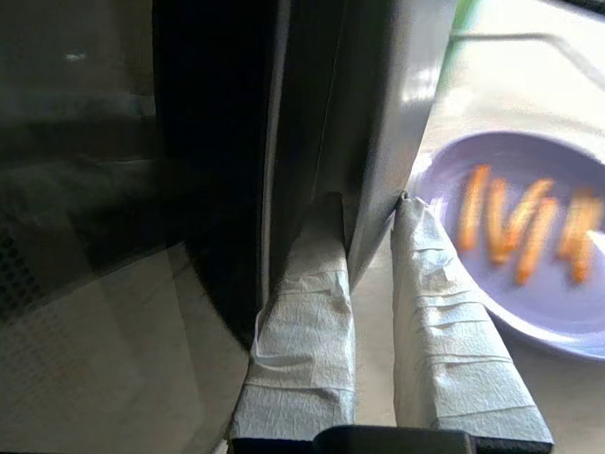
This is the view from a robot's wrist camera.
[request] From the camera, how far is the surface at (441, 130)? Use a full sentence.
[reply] The surface at (441, 130) is at a depth of 39.4 centimeters.
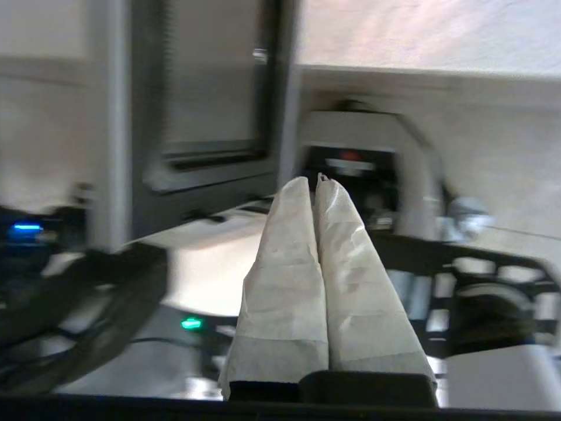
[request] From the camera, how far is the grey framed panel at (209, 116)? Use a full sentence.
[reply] The grey framed panel at (209, 116) is at a depth of 32.5 centimeters.
